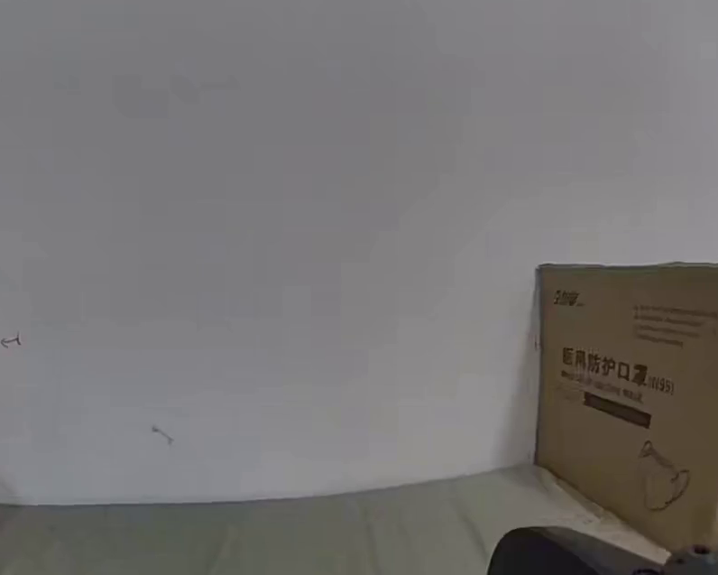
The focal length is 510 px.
Q: Which one is closer up, the surface at (397, 567) or the surface at (253, 258)?
A: Going with the surface at (397, 567).
Q: quick check: the surface at (535, 319) or the surface at (299, 91) closer to cam?
A: The surface at (299, 91) is the nearer one.
Q: How far back from the lens is the surface at (370, 278)?
A: Somewhere near 45.0 inches.
Q: How far away does the surface at (122, 53) sit from the point where this was shot?
A: I'd say 38.5 inches.
Q: How far is the surface at (239, 28) from where the picture was taken?
A: I'd say 41.4 inches.
Q: How far is it from the surface at (239, 28) over to the surface at (535, 319)?
A: Approximately 38.8 inches.
